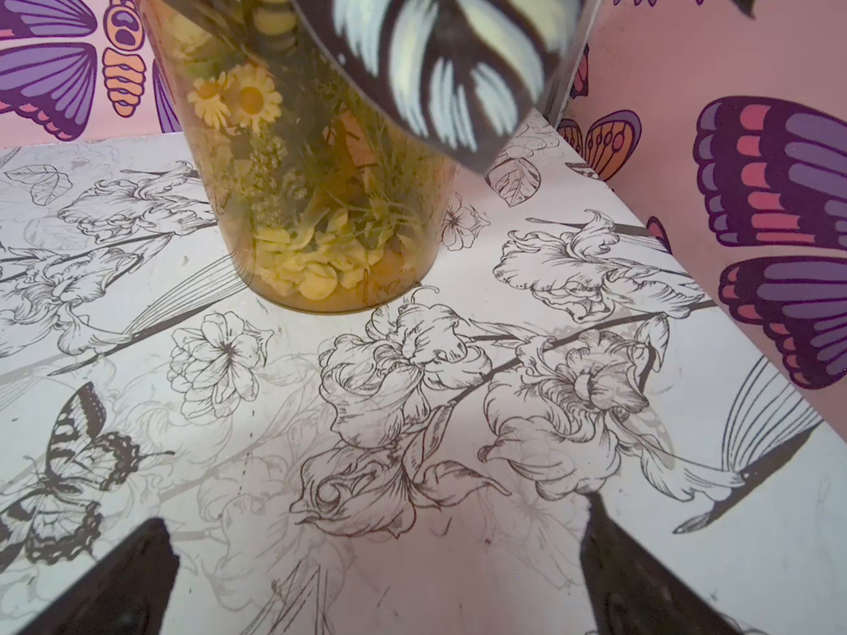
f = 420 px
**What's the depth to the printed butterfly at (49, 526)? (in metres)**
0.174

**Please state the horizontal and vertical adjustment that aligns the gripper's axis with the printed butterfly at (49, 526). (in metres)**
0.136 to the left / 0.068 down

